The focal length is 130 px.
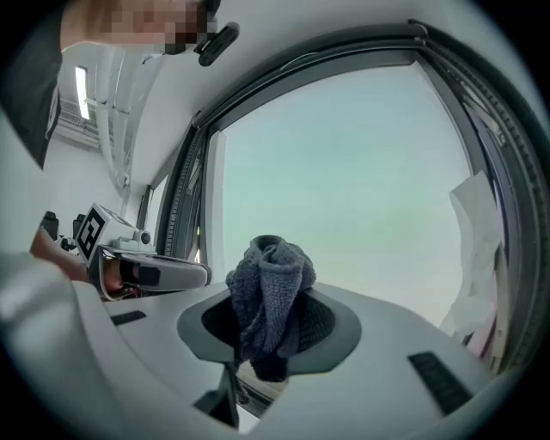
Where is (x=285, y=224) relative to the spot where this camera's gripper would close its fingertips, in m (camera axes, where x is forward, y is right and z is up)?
(0.217, 0.034, 0.033)

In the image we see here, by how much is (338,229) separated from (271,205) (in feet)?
0.587

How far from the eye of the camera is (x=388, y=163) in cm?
20.9

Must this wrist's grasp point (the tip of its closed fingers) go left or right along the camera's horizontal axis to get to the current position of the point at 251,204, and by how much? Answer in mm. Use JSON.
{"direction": "left", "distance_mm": 63}

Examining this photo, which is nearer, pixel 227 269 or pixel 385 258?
pixel 385 258

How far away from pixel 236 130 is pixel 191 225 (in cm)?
39.6

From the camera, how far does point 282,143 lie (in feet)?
1.116

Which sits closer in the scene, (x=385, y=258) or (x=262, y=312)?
(x=262, y=312)

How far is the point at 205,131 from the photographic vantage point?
0.436 metres

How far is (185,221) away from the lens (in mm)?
387

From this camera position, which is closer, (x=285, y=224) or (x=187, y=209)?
(x=285, y=224)

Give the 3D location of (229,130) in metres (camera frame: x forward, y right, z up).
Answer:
(0.455, -0.183, 0.353)

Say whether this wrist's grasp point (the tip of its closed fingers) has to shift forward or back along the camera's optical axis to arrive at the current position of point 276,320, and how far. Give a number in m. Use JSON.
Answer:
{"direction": "back", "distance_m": 0.036}

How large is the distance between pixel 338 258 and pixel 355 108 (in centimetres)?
37.1

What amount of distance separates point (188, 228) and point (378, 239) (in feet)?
1.767

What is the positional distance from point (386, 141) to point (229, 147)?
49.1 cm

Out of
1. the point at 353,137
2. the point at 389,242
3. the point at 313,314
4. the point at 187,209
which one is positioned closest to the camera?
the point at 313,314

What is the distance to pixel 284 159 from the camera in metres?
0.334

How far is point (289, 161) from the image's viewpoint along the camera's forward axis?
1.073ft

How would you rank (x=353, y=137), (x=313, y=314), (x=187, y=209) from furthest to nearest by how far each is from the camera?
(x=187, y=209), (x=353, y=137), (x=313, y=314)

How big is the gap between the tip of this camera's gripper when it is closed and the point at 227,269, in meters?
0.380

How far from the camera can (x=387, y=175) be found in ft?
0.696

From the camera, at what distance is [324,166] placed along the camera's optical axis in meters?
0.282

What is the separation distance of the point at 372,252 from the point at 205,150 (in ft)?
2.017

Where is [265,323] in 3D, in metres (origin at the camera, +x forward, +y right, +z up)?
(0.073, -0.007, -0.072)

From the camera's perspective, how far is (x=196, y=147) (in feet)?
1.350

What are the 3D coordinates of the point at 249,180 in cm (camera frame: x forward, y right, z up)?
(39.0, -7.8, 11.4)
